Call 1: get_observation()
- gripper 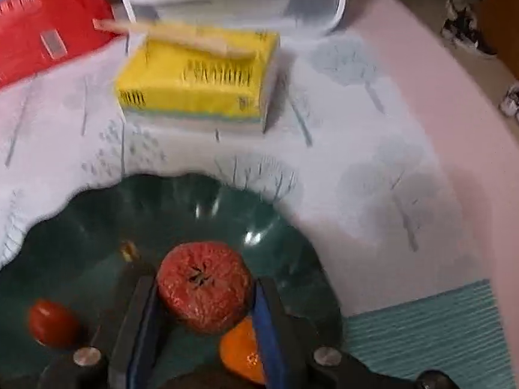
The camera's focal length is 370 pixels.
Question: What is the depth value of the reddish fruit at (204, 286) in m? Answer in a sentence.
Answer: Its depth is about 0.108 m.

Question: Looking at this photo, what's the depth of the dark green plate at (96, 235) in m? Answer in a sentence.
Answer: The camera is 0.261 m from the dark green plate at (96, 235).

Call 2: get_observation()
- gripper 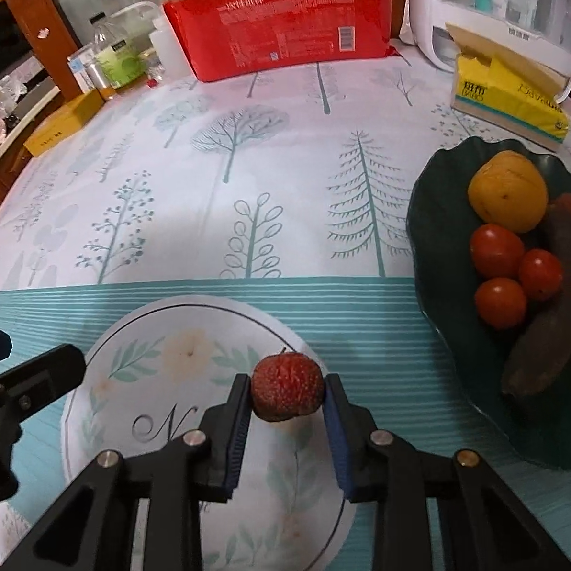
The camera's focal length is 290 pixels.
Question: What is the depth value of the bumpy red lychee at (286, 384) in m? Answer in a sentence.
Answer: The depth is 0.105 m.

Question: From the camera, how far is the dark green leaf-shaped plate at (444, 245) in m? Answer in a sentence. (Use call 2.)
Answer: The depth is 0.145 m.

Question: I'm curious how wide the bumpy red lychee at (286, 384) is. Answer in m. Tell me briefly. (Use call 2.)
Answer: About 0.028 m, judging by the image.

